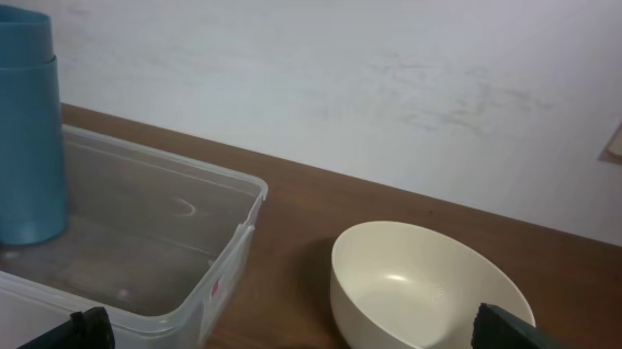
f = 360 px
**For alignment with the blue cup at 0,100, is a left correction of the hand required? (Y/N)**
Y

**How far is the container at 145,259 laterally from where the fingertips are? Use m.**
It comes to 0.141 metres left.

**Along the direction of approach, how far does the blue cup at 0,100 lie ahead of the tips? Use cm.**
That'd be 19.6 centimetres.

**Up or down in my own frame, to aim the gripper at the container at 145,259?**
Shift down.

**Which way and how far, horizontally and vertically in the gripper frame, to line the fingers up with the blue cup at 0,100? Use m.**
Shift 0.214 metres left and 0.027 metres up.

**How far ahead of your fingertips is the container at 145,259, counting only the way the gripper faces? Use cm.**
Around 22.5 centimetres to go.

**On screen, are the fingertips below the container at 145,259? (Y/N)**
Y.

